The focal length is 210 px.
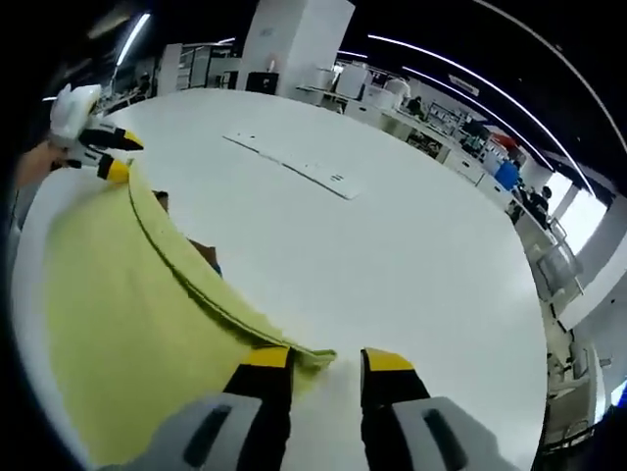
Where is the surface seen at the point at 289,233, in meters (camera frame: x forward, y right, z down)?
(0.194, -0.032, -0.018)

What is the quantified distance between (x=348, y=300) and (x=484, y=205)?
0.61 meters

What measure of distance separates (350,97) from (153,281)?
2.39 m

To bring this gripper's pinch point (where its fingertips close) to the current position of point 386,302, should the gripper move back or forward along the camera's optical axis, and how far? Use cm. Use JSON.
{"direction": "forward", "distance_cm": 4.0}

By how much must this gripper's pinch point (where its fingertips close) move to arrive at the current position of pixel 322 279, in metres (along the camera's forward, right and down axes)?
(0.041, -0.012, -0.033)

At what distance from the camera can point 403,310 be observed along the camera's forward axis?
6.56 inches

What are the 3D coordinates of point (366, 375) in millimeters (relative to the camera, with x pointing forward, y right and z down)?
(82, 20, 57)

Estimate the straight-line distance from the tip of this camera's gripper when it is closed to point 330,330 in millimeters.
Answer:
14

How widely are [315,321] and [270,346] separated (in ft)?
0.15

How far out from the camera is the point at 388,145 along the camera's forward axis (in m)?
0.54

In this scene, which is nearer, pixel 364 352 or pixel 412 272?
pixel 364 352

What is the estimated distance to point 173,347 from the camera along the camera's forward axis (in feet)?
0.31

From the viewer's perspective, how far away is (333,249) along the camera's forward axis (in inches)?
7.63

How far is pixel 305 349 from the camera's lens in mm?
110

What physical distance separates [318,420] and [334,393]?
2.1cm

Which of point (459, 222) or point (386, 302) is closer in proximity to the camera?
point (386, 302)

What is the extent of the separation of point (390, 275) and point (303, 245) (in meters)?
0.09

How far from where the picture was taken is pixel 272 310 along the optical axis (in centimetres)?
13.9

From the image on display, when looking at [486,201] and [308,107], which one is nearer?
[486,201]

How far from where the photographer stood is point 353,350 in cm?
13.3

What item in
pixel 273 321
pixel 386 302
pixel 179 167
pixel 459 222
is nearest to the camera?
pixel 273 321

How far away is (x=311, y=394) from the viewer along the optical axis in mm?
106

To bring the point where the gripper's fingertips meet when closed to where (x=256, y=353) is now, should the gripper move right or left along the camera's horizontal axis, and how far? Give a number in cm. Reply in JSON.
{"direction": "left", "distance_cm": 4.5}

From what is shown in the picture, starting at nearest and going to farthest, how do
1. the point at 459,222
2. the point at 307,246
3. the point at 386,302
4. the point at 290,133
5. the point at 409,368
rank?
1. the point at 409,368
2. the point at 386,302
3. the point at 307,246
4. the point at 459,222
5. the point at 290,133

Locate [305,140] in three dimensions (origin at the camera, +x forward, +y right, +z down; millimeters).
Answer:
(381, -38, -229)

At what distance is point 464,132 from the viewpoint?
379.9cm

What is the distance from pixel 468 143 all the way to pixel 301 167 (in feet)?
18.45
